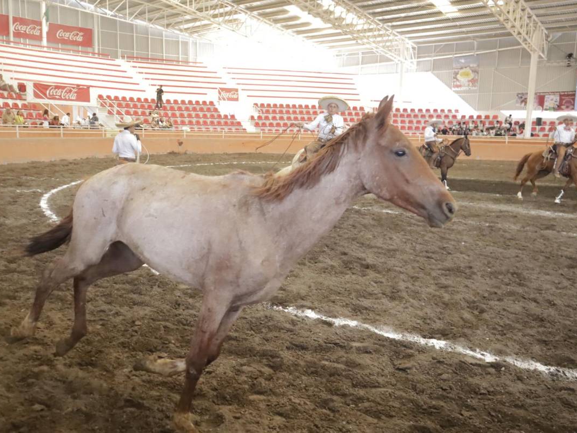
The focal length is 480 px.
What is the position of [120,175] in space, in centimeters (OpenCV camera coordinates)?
(-108, -26, 301)

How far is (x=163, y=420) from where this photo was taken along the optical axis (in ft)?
8.63

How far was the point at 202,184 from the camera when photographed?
9.18 ft

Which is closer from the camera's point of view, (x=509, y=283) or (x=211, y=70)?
(x=509, y=283)

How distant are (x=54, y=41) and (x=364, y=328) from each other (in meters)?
35.8

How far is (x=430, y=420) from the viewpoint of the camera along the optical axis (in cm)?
287

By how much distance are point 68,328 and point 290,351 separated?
1743 mm

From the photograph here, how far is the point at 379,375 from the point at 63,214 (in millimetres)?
5848

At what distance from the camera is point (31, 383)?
2.80 meters

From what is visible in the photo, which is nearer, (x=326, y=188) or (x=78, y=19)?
(x=326, y=188)

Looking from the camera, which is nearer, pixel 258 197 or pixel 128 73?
pixel 258 197

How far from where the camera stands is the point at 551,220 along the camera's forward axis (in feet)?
30.4

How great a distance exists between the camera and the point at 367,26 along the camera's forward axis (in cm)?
3253

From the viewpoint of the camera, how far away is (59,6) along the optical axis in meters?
32.5

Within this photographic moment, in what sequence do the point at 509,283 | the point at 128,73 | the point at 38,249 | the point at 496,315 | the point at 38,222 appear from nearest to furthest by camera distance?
the point at 38,249
the point at 496,315
the point at 509,283
the point at 38,222
the point at 128,73

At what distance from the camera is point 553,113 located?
31.8 m

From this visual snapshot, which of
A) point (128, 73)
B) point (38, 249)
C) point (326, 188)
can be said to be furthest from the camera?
point (128, 73)

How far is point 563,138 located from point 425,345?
10.6 m

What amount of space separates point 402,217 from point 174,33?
3519 centimetres

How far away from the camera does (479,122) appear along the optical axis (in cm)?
3202

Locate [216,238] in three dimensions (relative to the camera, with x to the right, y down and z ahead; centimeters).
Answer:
(-39, 12, 253)

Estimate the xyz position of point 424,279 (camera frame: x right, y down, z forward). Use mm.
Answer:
(1509, 699, 5492)

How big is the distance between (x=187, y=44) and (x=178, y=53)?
1099 millimetres
